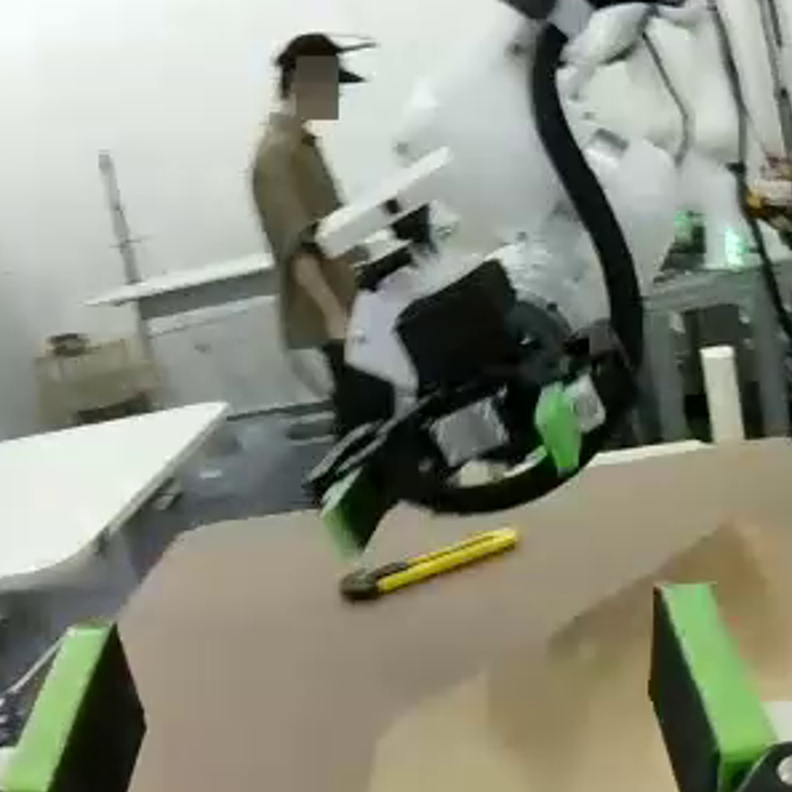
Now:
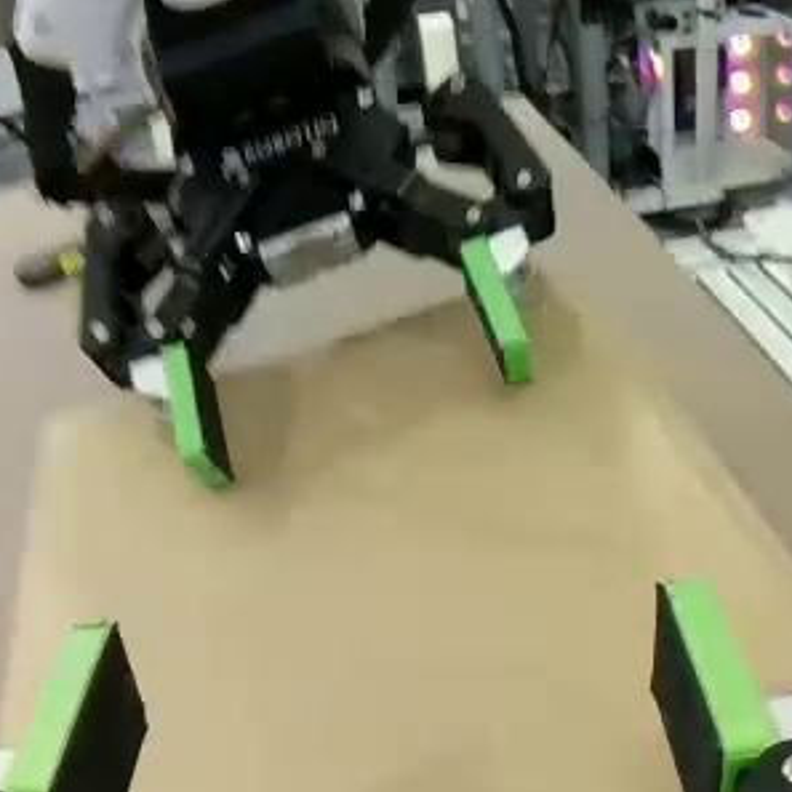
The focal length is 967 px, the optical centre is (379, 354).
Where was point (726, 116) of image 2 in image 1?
out of view
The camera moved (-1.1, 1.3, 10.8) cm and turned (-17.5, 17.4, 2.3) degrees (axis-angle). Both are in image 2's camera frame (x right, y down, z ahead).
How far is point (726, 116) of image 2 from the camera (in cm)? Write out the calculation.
Same point in image 1: out of view, so can't triangulate
Depth by eye ≈ 239.0 cm
